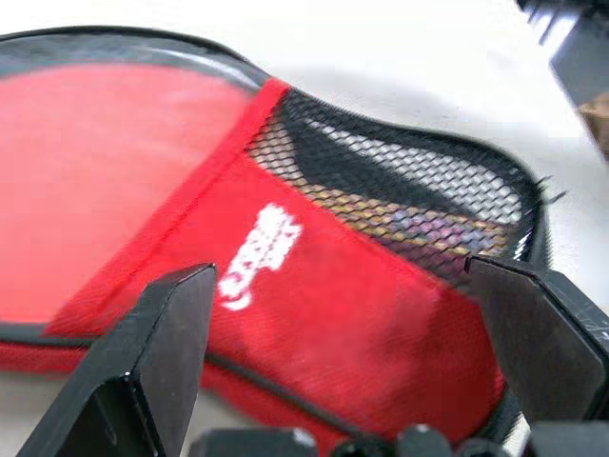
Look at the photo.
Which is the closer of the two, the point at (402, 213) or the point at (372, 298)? the point at (372, 298)
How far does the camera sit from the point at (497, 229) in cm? 14.9cm
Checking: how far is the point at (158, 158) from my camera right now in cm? 15.6cm
